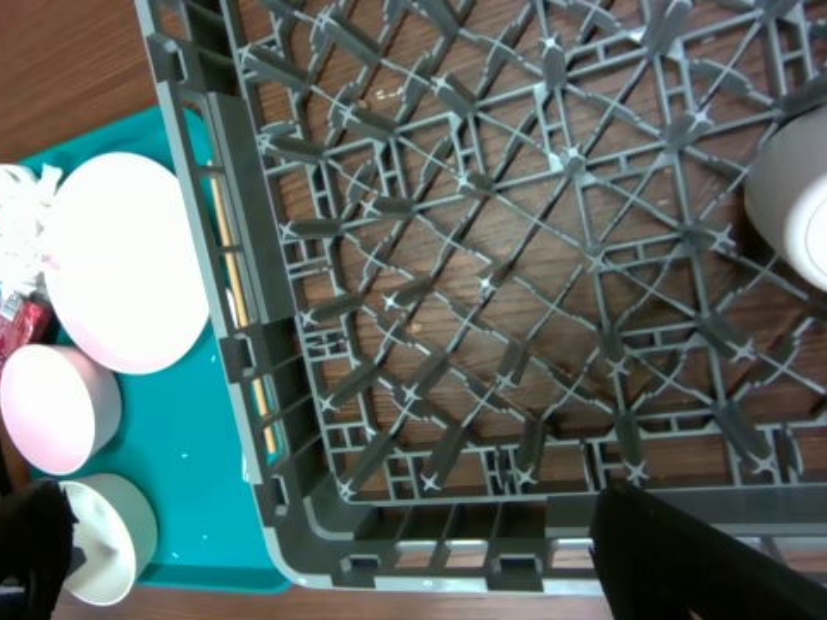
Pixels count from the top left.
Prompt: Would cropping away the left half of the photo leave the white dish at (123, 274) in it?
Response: no

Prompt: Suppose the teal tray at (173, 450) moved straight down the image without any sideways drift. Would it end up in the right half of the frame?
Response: no

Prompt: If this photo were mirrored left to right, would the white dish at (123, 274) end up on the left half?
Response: no

